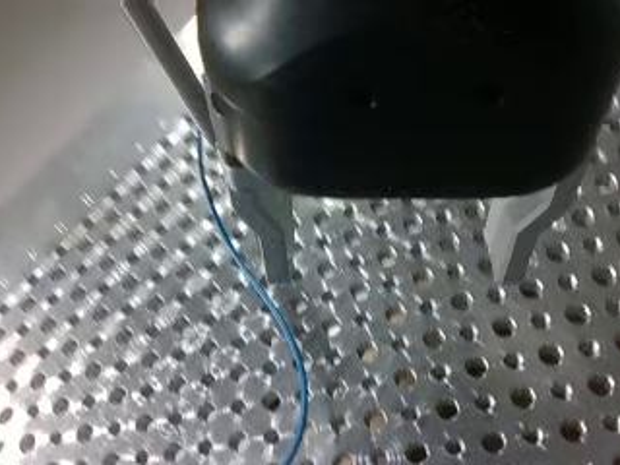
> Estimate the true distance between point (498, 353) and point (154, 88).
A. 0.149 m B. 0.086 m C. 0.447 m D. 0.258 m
D. 0.258 m
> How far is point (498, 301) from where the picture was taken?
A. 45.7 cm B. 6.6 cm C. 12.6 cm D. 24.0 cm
D. 24.0 cm
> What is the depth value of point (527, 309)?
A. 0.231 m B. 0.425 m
A. 0.231 m
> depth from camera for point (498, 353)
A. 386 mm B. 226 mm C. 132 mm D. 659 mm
B. 226 mm
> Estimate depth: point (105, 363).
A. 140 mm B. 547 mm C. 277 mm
C. 277 mm
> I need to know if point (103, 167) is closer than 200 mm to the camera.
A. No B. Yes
A. No
